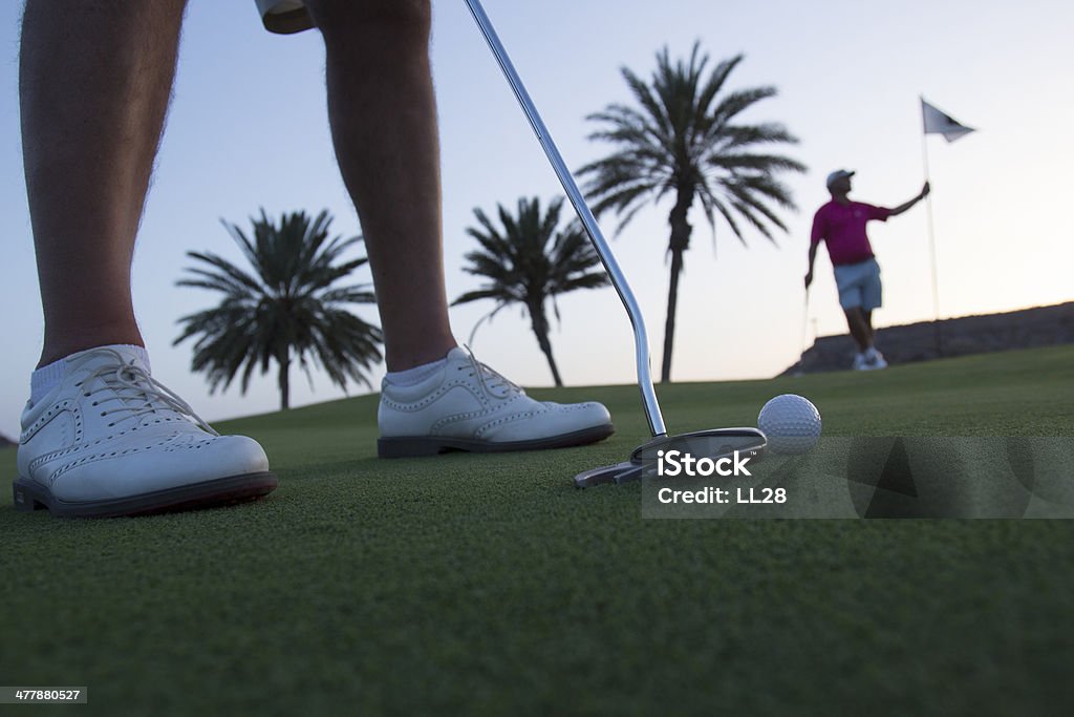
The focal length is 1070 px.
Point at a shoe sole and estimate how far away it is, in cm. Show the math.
Pixel: (149, 501)
Endpoints: (16, 505), (278, 484)
Size in the image = √((278 - 16)² + (505 - 484)²) = 263 px
True size ≈ 17.7 cm
Distance from the camera = focal length × true size / size in the image = 1070 × 17.7 / 263 = 72.0 cm
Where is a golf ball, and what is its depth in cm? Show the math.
Pixel: (790, 423)
Endpoints: (763, 407), (815, 441)
Size in the image = √((815 - 763)² + (441 - 407)²) = 62 px
True size ≈ 4.8 cm
Distance from the camera = focal length × true size / size in the image = 1070 × 4.8 / 62 = 82.8 cm
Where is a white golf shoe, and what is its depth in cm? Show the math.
Pixel: (128, 447)
Endpoints: (23, 428), (274, 476)
Size in the image = √((274 - 23)² + (476 - 428)²) = 256 px
True size ≈ 18.0 cm
Distance from the camera = focal length × true size / size in the image = 1070 × 18.0 / 256 = 75.2 cm
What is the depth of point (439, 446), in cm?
110.6
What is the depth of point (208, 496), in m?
0.716
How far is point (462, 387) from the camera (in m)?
1.079
